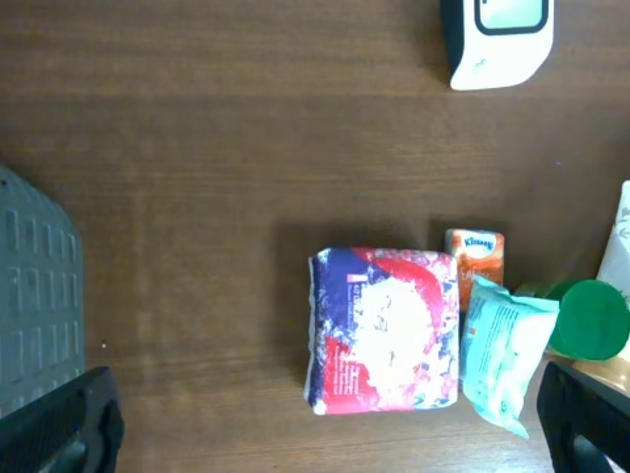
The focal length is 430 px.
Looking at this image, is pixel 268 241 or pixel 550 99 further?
pixel 550 99

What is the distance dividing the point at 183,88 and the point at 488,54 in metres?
0.293

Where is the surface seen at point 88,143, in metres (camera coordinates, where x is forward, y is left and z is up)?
(0.402, 0.210, 0.086)

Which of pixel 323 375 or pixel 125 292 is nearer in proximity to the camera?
pixel 323 375

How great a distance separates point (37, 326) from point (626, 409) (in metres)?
0.326

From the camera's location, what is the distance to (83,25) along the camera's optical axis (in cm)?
41.6

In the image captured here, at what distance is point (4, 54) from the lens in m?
0.406

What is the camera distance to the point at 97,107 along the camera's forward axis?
1.335ft

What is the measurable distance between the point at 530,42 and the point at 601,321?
0.847 feet

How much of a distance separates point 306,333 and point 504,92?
1.066 ft

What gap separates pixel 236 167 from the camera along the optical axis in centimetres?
41.1

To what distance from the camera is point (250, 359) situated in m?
0.389

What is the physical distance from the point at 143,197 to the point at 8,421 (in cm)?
35.0

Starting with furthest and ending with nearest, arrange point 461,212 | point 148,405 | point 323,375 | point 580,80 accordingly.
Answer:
point 580,80 > point 461,212 > point 148,405 > point 323,375

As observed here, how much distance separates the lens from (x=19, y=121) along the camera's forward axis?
39.9 centimetres

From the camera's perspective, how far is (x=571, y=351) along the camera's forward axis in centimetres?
34.4

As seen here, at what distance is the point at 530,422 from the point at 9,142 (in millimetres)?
556

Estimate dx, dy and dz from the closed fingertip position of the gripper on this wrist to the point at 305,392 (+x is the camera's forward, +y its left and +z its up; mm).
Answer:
(267, 11, -98)

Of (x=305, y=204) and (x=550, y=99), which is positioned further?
(x=550, y=99)

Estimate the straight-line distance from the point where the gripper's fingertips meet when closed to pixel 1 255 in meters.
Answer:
0.250

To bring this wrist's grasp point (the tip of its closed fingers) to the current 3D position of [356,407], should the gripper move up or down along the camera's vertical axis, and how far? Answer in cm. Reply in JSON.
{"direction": "down", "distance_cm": 10.4}

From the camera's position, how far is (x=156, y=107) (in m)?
0.412

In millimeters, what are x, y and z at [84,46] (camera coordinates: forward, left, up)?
(414, 220, 181)

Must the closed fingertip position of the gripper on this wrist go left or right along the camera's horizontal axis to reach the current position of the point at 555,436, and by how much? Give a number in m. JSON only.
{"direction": "right", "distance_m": 0.047}

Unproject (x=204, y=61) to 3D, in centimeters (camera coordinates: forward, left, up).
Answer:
(42.2, 10.9, 17.2)

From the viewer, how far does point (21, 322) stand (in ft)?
0.887

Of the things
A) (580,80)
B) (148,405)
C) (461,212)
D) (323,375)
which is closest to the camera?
(323,375)
